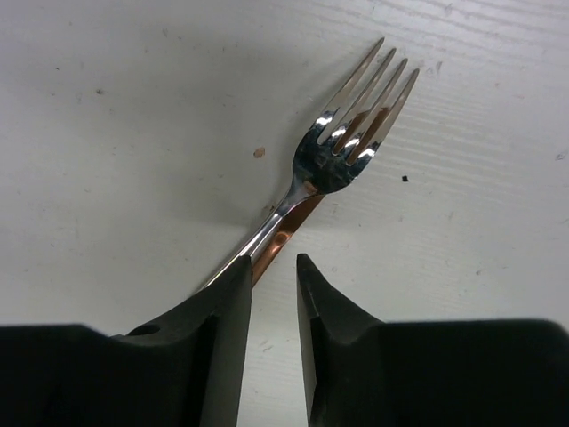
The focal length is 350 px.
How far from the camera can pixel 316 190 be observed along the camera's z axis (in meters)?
0.149

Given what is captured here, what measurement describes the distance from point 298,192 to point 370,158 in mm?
33

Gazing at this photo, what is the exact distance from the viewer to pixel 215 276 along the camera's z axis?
179 millimetres

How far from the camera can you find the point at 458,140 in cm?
14.7

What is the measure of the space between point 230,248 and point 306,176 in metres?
0.056

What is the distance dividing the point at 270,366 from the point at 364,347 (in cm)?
18.9

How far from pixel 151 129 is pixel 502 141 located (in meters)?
0.149

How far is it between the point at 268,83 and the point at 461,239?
0.378 ft

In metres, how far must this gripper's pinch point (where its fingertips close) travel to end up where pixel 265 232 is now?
0.023

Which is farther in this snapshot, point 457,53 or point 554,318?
point 554,318

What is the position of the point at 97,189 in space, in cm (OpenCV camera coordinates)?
(-8.8, -1.2, 16.3)

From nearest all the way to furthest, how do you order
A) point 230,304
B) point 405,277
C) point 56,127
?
point 230,304 < point 56,127 < point 405,277

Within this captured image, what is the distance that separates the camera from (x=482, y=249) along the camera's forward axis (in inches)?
6.67

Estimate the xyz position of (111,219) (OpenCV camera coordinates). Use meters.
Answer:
(-0.085, 0.002, 0.170)

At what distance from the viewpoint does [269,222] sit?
6.56 inches

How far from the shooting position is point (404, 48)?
0.132 meters

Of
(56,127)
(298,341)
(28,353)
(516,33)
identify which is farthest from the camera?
(298,341)

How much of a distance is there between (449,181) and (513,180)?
0.092 feet

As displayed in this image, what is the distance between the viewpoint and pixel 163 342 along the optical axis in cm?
6.1

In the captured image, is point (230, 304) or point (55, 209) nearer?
point (230, 304)

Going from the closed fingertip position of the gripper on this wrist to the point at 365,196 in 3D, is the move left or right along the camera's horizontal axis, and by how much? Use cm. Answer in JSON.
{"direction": "right", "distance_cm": 4.1}

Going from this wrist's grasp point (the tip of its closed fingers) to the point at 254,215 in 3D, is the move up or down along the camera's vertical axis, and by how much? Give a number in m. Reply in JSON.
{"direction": "up", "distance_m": 0.019}

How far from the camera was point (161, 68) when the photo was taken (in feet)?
0.455

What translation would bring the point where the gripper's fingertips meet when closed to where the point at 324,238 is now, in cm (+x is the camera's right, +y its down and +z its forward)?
(2.4, -0.8, 2.1)

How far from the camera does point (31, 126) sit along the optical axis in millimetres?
151

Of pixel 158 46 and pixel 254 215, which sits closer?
pixel 158 46

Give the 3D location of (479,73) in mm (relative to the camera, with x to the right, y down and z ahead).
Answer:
(75, -55, 135)
